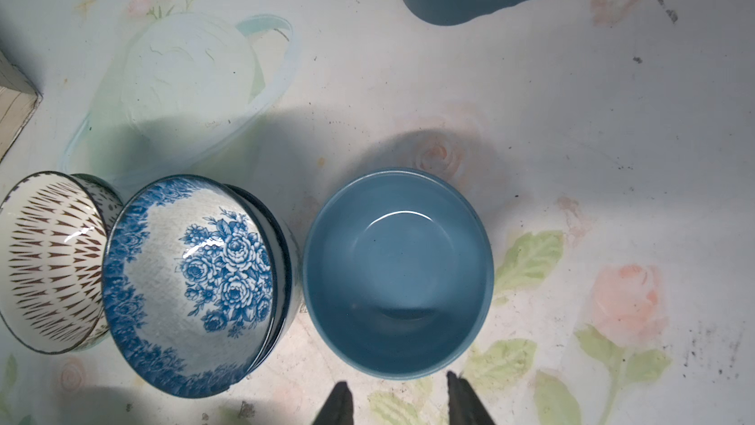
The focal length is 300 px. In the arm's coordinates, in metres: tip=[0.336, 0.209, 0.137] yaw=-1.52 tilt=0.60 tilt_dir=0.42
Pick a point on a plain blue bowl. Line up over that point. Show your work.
Plain blue bowl: at (399, 273)
Going straight down, the gripper lands at: (431, 312)
Offset right in the image: about -0.023 m
Offset up in the image: about 0.023 m
Image right, in the arm's axes = (cos(yaw), sin(yaw)) = (cos(-1.52), sin(-1.52)) = (0.051, -0.999)
Image up, in the arm's axes = (-sin(yaw), cos(yaw)) = (0.999, 0.051)
Move = offset right * image right + offset up * image up = -0.023 * (0.051, -0.999) + 0.023 * (0.999, 0.051) = (0.022, 0.024) m
New position = tip + move = (0.336, 0.209) + (0.022, 0.024) = (0.358, 0.233) m
Distance to move = sqrt(0.022^2 + 0.024^2) = 0.033 m
Lined up already (within 0.02 m)? 0.033 >= 0.02, so no
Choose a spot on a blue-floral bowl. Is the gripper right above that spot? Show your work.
Blue-floral bowl: at (194, 283)
Going straight down, the gripper lands at: (431, 312)
Offset right in the image: about -0.163 m
Offset up in the image: about 0.015 m
Image right, in the arm's axes = (cos(yaw), sin(yaw)) = (cos(-1.52), sin(-1.52)) = (0.051, -0.999)
Image up, in the arm's axes = (-sin(yaw), cos(yaw)) = (0.999, 0.051)
Move = offset right * image right + offset up * image up = -0.163 * (0.051, -0.999) + 0.015 * (0.999, 0.051) = (0.007, 0.164) m
New position = tip + move = (0.336, 0.209) + (0.007, 0.164) = (0.343, 0.373) m
Distance to move = sqrt(0.007^2 + 0.164^2) = 0.164 m
Lined up (within 0.02 m)? 0.164 >= 0.02, so no
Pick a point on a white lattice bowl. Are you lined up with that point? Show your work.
White lattice bowl: at (50, 262)
Going straight down, the gripper lands at: (431, 312)
Offset right in the image: about -0.289 m
Offset up in the image: about 0.028 m
Image right, in the arm's axes = (cos(yaw), sin(yaw)) = (cos(-1.52), sin(-1.52)) = (0.051, -0.999)
Image up, in the arm's axes = (-sin(yaw), cos(yaw)) = (0.999, 0.051)
Move = offset right * image right + offset up * image up = -0.289 * (0.051, -0.999) + 0.028 * (0.999, 0.051) = (0.013, 0.290) m
New position = tip + move = (0.336, 0.209) + (0.013, 0.290) = (0.349, 0.499) m
Distance to move = sqrt(0.013^2 + 0.290^2) = 0.290 m
Lined up (within 0.02 m)? 0.290 >= 0.02, so no
